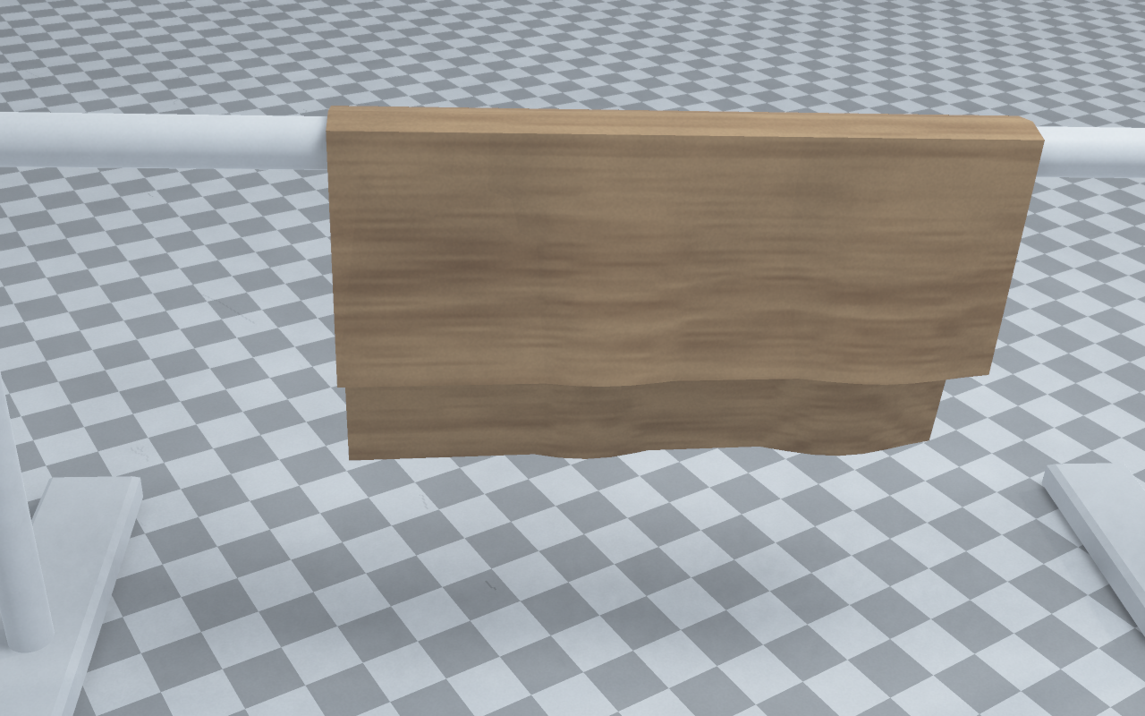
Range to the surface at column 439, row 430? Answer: Roughly 360 mm
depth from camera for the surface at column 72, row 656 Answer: Roughly 366 mm
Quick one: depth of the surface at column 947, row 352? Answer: Roughly 335 mm
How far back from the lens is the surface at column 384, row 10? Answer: Roughly 970 mm
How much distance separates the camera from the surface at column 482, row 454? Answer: Roughly 367 mm
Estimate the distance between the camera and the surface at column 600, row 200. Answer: Roughly 307 mm
